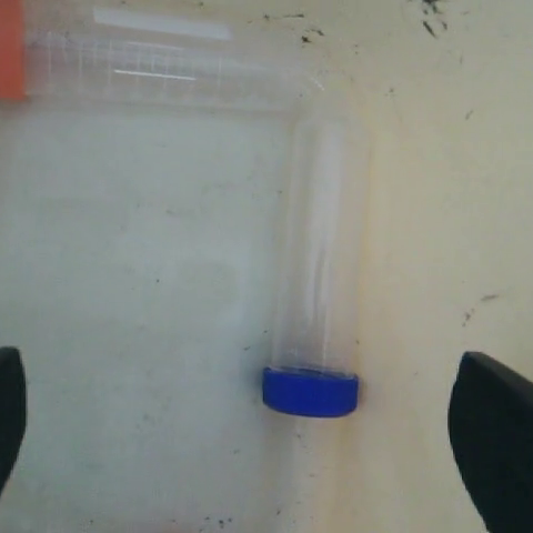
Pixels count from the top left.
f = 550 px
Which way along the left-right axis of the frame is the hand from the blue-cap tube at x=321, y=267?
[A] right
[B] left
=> B
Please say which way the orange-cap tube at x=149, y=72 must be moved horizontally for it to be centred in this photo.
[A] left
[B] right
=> B
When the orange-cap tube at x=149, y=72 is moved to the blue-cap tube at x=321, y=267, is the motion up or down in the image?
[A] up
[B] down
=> B
